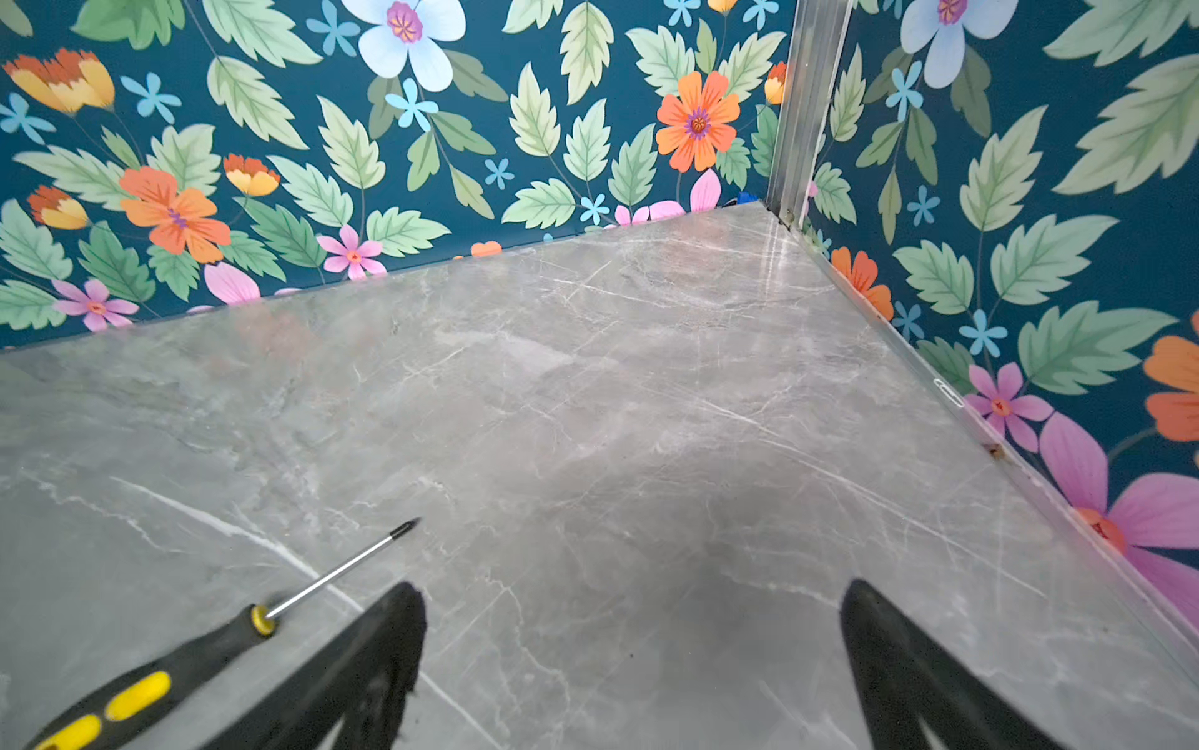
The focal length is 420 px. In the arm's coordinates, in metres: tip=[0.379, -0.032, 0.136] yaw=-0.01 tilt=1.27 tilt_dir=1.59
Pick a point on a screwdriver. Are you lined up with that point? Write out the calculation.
Screwdriver: pixel (122, 709)
Where the gripper would land if it went straight down: (643, 709)
Error right in the picture ≈ -0.220 m
Error up in the picture ≈ 0.003 m
Picture right, in the arm's axes = (cos(yaw), sin(yaw)) = (cos(-0.01), sin(-0.01)) = (1.000, -0.010)
Picture up, in the arm's axes = (-sin(yaw), cos(yaw)) = (0.010, 1.000)
Move = error right × picture right + error up × picture up = -0.220 × (1.000, -0.010) + 0.003 × (0.010, 1.000) = (-0.220, 0.005) m
Target = tip + move = (0.379, -0.032) + (-0.220, 0.005) = (0.159, -0.027) m
Length of the move = √((-0.220)² + 0.005²) = 0.220 m
Lined up (within 0.02 m)? 0.220 ≥ 0.02, so no
